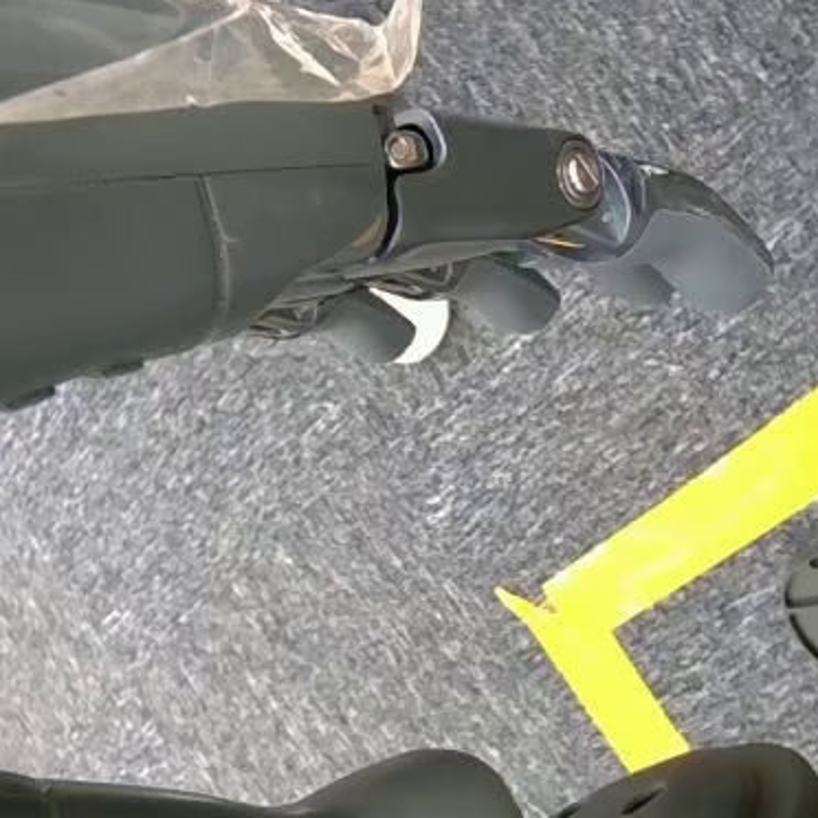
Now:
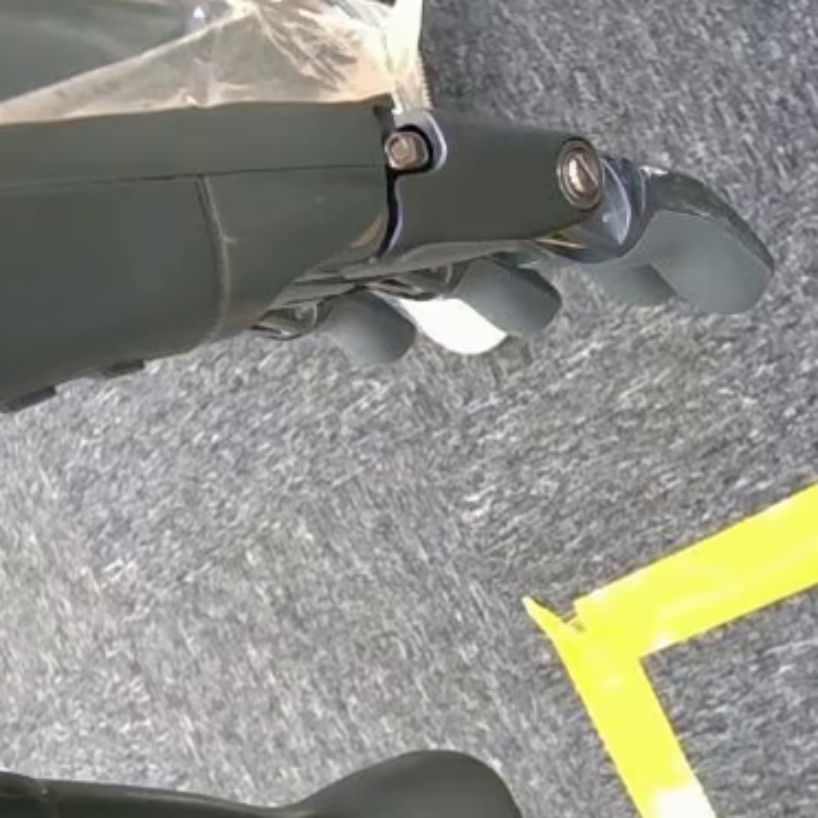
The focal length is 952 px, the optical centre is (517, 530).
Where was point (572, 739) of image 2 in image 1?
[561, 719]
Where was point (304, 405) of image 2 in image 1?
[265, 435]
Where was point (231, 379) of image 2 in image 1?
[195, 421]
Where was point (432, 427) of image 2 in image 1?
[386, 438]
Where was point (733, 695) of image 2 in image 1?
[704, 653]
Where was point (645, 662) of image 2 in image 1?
[618, 634]
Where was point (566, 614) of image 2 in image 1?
[537, 598]
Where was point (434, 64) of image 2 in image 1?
hidden
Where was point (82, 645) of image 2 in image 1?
[92, 698]
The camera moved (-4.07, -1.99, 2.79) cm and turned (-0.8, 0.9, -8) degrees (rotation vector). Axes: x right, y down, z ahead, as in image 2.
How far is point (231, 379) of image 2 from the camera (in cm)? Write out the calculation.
Same point in image 1: (195, 421)
Lens distortion: small
With the camera's turn undone = (195, 421) rotated by (0.8, -0.9, 8) degrees = (197, 362)
Disparity in x = 197 - 231 = -34 px
Pixels from centre = 197 - 517 = -320 px
Depth = (focal length × move right - pixels from centre × move ahead) / disparity = (952 × (-4.07) - (-320) × 2.79) / (-34) = (-3874.64 - (-892.8)) / (-34) = -2981.84 / (-34) = 87.7 cm
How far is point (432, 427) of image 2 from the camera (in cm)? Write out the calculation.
Same point in image 1: (386, 438)
Lens distortion: small
With the camera's turn undone = (386, 438) rotated by (0.8, -0.9, 8) degrees = (386, 406)
Disparity in x = 386 - 432 = -46 px
Pixels from centre = 386 - 517 = -131 px
Depth = (focal length × move right - pixels from centre × move ahead) / disparity = (952 × (-4.07) - (-131) × 2.79) / (-46) = (-3874.64 - (-365.49)) / (-46) = -3509.15 / (-46) = 76.3 cm
